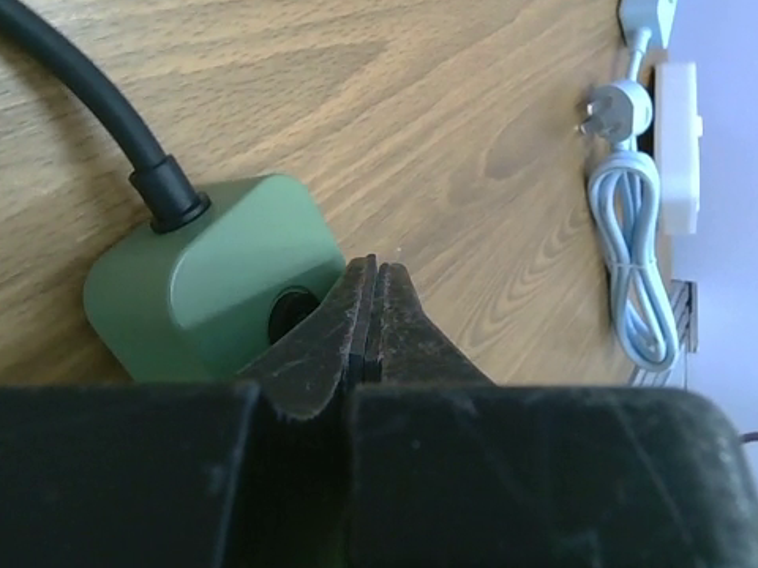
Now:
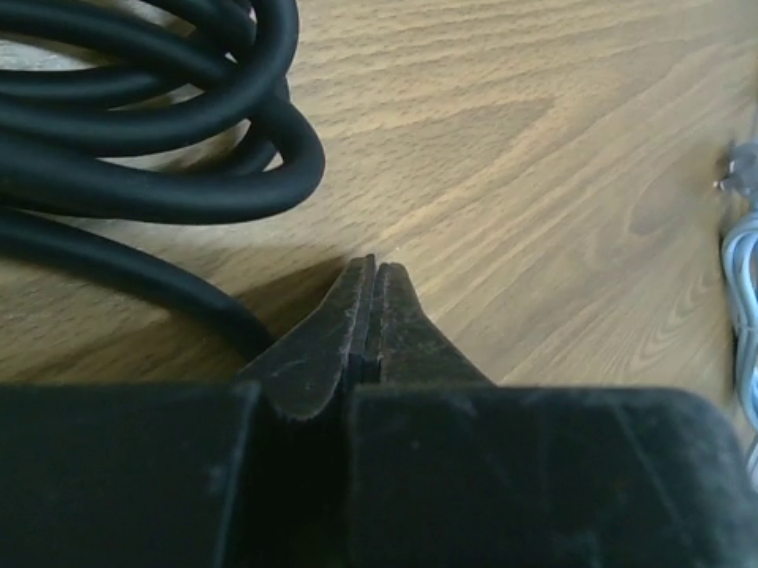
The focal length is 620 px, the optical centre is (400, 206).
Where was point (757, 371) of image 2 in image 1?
[629, 304]
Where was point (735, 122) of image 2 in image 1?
[593, 66]
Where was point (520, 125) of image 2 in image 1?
[348, 69]
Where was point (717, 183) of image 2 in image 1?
[578, 126]
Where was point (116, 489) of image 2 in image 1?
on the gripper
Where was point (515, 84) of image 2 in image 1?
[338, 26]
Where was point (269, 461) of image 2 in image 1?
on the gripper
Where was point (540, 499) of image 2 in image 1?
on the gripper
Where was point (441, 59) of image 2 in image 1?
out of view
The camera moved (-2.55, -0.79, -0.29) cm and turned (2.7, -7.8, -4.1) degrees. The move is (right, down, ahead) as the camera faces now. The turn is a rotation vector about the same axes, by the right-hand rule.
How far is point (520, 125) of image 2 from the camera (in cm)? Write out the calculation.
Match in image 1: (348, 69)
Lens distortion: small
Without the rotation = (348, 69) rotated by (-2.7, 7.8, 4.1) degrees = (441, 99)
Shift in x = 441 - 520 = -79 px
Pixels from centre = 441 - 400 = 41 px
Depth = (focal length * move right - pixels from centre * move ahead) / shift = (620 * (-2.55) - 41 * (-0.29)) / (-79) = (-1581 - (-11.89)) / (-79) = -1569.11 / (-79) = 19.9 cm
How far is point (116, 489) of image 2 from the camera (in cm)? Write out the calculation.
Match in image 1: it moves with the camera, so can't triangulate
Estimated depth ~ 3.1 cm
